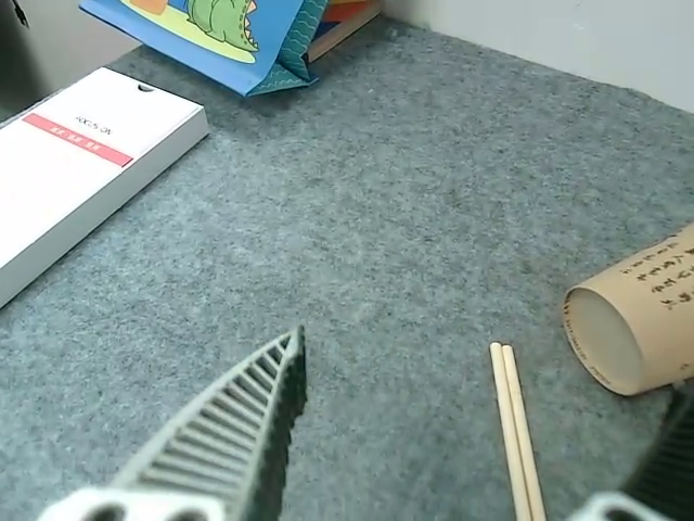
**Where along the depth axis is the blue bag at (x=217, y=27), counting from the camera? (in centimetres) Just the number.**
35.8

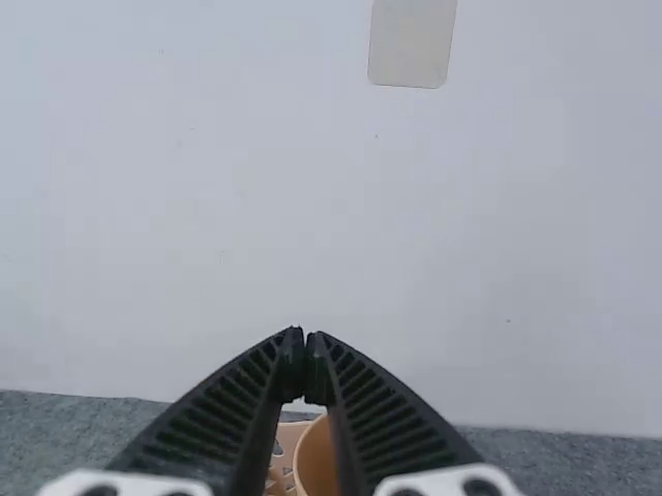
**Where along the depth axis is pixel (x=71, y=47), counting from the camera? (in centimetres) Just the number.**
34.7

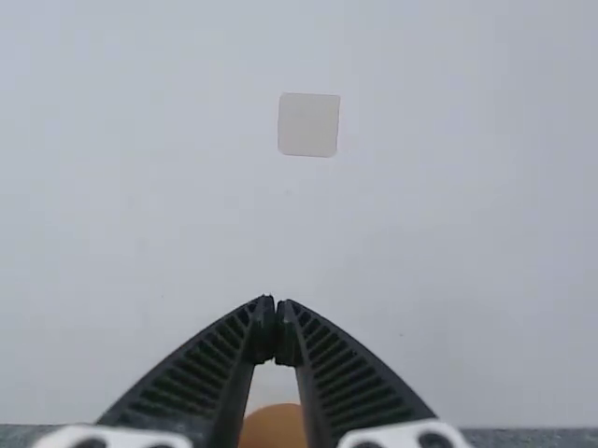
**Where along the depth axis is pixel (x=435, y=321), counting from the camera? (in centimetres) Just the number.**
45.7

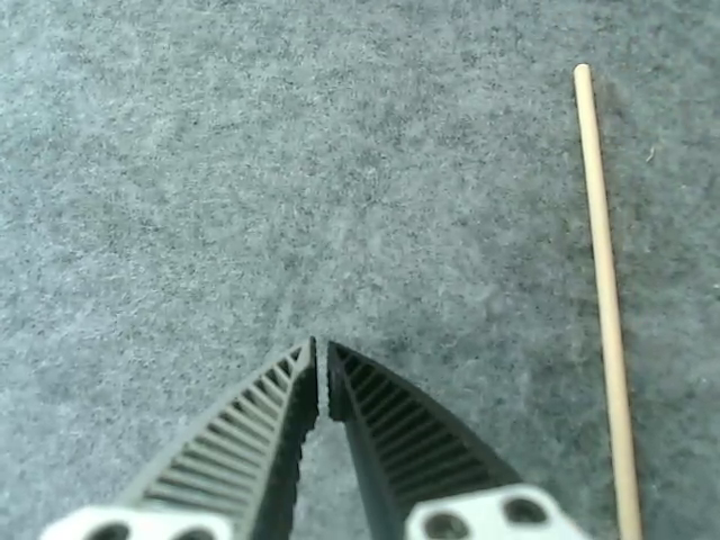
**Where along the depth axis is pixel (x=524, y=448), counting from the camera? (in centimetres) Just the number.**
15.6

